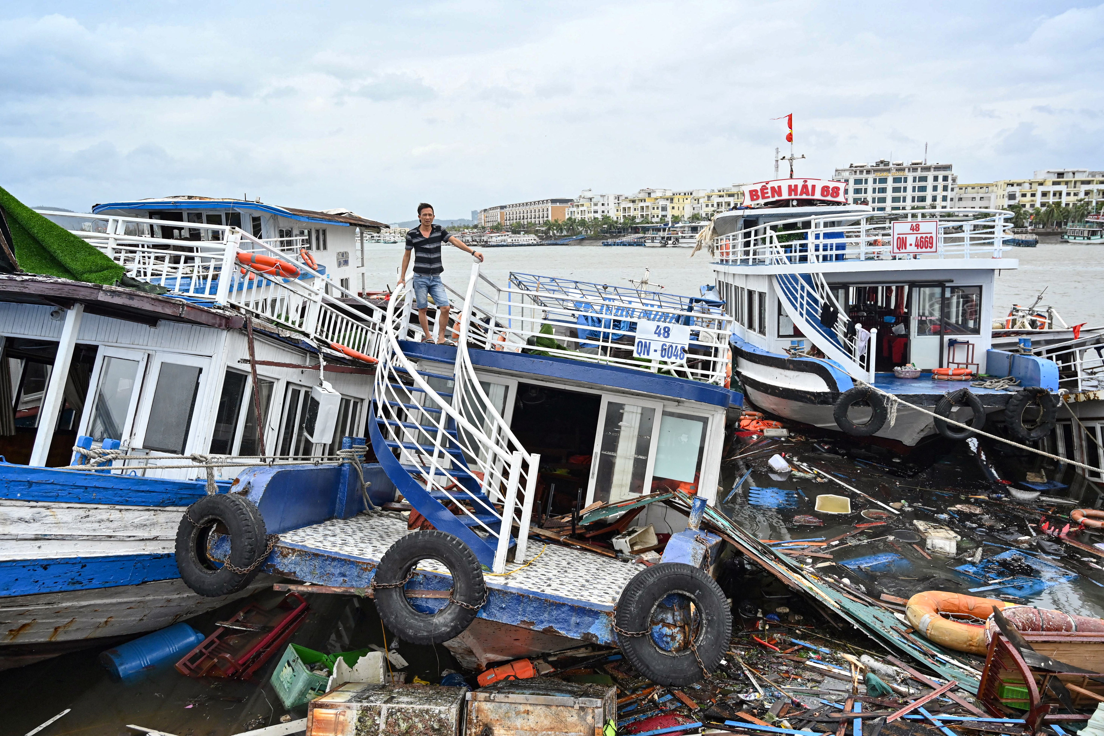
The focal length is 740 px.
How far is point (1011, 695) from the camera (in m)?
5.684
